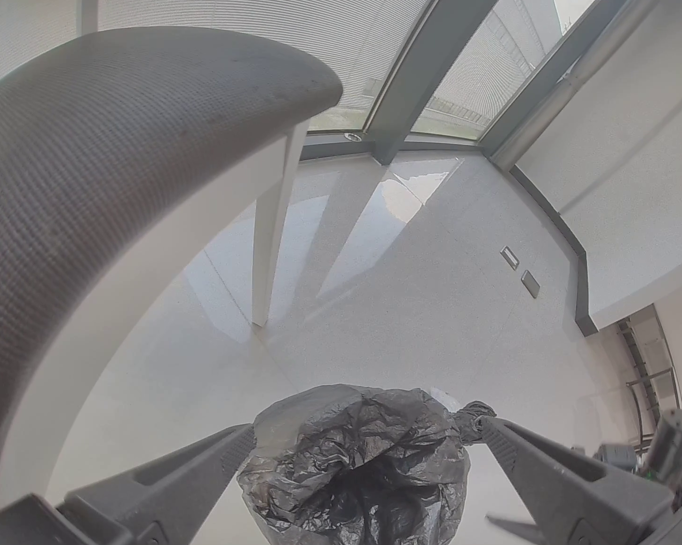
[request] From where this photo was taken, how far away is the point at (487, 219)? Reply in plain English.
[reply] The point at (487, 219) is at a depth of 113.9 cm.
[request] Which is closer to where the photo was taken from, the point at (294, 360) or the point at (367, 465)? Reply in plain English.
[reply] The point at (294, 360) and the point at (367, 465) differ in depth, and the closer of them is the point at (367, 465).
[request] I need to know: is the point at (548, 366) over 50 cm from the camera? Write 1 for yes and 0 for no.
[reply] 1
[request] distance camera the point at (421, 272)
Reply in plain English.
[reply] Relative to the camera, the point at (421, 272) sits at a depth of 72.5 cm.
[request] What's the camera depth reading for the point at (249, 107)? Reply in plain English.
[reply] In this image, the depth of the point at (249, 107) is roughly 9.6 cm.
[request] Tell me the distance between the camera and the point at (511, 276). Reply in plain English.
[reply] The point at (511, 276) lies at roughly 93.6 cm from the camera.
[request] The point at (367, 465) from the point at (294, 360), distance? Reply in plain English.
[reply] From the point at (367, 465) to the point at (294, 360) it is 25.7 cm.
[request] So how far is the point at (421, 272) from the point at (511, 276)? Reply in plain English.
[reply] distance from the point at (421, 272) to the point at (511, 276) is roughly 55.3 cm
